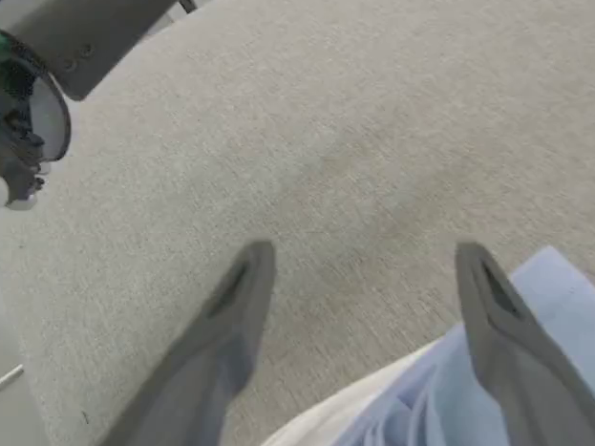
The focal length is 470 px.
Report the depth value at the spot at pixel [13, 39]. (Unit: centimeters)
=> 12.9 centimeters.
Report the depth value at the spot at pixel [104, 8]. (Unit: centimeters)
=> 14.2 centimeters.
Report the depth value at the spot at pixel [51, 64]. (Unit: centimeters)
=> 13.8 centimeters.
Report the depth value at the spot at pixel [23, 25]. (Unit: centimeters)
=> 13.0 centimeters.
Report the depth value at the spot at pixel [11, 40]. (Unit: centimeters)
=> 13.0 centimeters.
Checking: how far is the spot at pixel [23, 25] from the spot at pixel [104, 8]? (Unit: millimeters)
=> About 23 millimeters apart.
